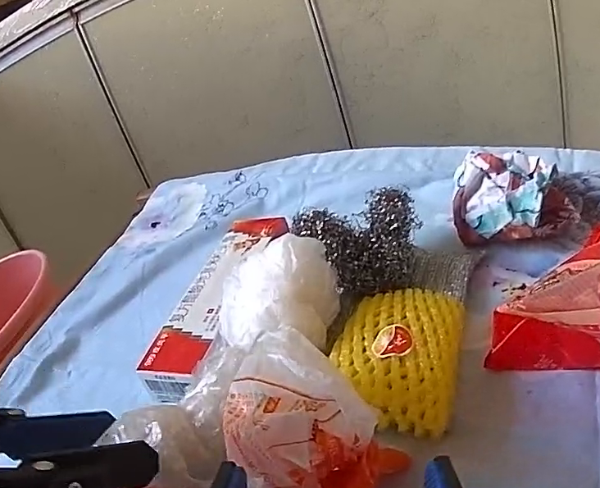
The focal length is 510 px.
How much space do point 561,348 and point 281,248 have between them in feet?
0.43

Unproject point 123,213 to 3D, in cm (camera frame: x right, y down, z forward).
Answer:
(-36.3, -7.2, 100.3)

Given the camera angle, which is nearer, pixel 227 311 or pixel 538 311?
pixel 538 311

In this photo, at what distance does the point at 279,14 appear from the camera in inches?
30.53

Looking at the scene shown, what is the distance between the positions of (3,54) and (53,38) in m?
0.12

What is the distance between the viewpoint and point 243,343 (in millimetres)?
214

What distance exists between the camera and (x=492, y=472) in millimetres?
167

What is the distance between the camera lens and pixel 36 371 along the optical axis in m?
0.31

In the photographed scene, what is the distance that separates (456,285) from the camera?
24.9 cm

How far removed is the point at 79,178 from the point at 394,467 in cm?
95.5

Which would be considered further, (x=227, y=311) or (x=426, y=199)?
(x=426, y=199)

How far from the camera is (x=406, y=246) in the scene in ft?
0.84

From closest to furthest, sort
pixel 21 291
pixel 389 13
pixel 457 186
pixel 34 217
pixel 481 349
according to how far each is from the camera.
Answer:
pixel 481 349 → pixel 457 186 → pixel 21 291 → pixel 389 13 → pixel 34 217

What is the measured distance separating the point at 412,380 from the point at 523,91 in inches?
30.47

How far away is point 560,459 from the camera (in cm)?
16.2

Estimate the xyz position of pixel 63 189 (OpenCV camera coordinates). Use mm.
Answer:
(-494, -131, 979)

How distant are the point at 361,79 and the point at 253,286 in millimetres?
684

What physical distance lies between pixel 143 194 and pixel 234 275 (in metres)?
0.79

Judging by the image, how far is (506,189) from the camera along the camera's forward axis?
26.1cm

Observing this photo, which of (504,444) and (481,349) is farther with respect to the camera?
(481,349)

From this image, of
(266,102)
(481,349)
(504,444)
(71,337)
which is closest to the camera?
(504,444)

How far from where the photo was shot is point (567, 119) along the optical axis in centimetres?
81.1

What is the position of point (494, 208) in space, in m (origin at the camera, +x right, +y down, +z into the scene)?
(0.105, -0.022, 0.262)
